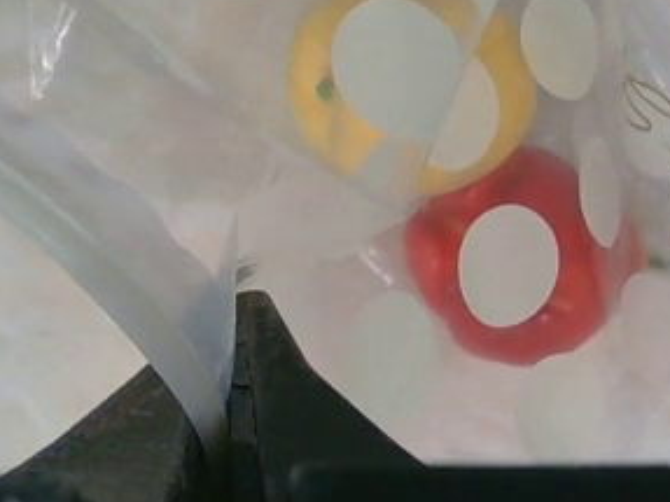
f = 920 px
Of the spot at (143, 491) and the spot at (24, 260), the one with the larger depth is the spot at (24, 260).
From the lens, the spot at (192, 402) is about 9.6 cm away.
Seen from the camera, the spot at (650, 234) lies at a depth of 31.5 cm.
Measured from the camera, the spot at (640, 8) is 31.4 cm away.
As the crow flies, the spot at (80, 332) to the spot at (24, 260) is 3.2 cm.
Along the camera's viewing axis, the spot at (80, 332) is 31.9 cm out.
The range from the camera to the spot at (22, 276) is 31.6 cm.
